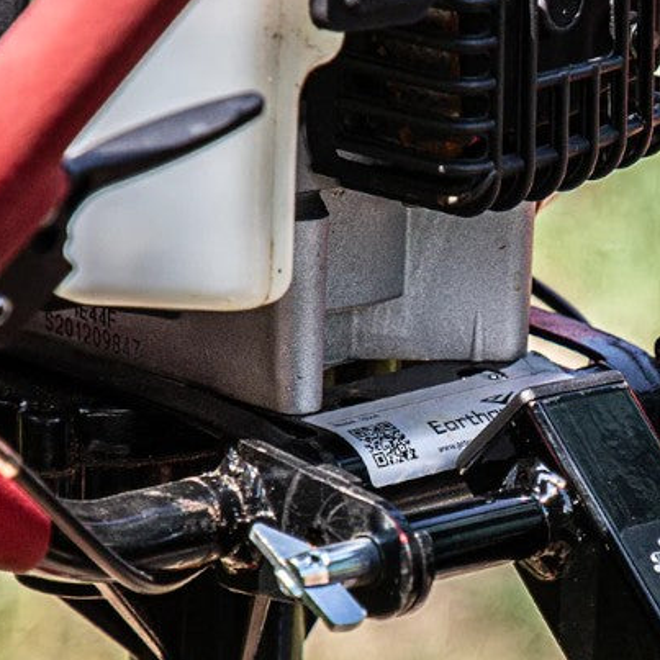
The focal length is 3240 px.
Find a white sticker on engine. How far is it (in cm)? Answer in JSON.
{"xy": [428, 423], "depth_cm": 97.3}
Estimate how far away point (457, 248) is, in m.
1.001
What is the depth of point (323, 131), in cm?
91.0
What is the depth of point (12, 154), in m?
0.803
